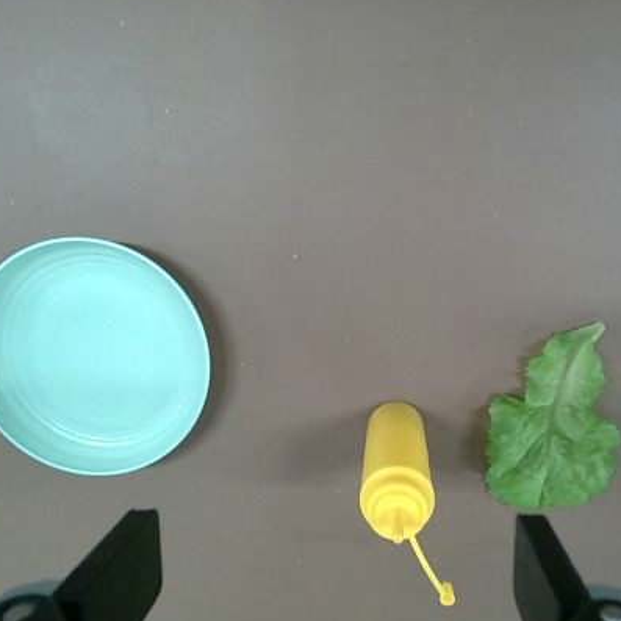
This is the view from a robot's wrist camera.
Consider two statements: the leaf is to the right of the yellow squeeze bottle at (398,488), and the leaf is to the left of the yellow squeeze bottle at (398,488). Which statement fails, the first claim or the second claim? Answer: the second claim
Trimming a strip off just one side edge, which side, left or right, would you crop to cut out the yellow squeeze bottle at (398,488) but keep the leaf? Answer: left
